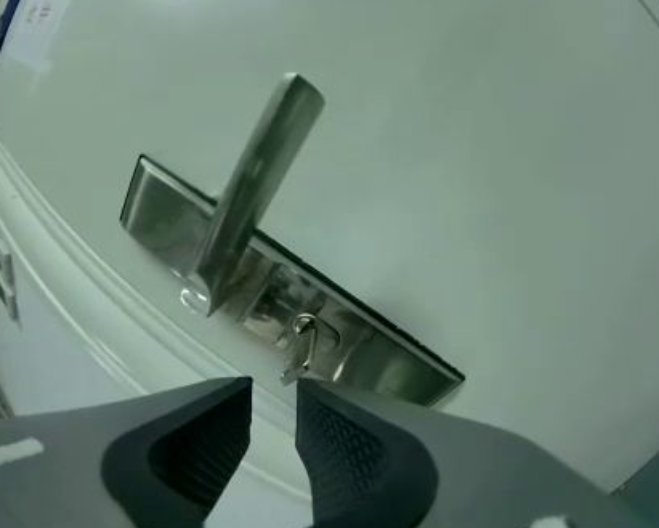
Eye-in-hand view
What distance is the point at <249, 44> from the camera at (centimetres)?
Approx. 12.4 cm.

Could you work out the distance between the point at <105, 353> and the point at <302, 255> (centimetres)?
Approx. 25.4 cm.

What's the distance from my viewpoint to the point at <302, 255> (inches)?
Approx. 6.6 in.

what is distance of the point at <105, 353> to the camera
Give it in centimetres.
Approx. 18.9 cm.

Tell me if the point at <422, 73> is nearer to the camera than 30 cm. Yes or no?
Yes.

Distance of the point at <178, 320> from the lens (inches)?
Approx. 7.6 in.

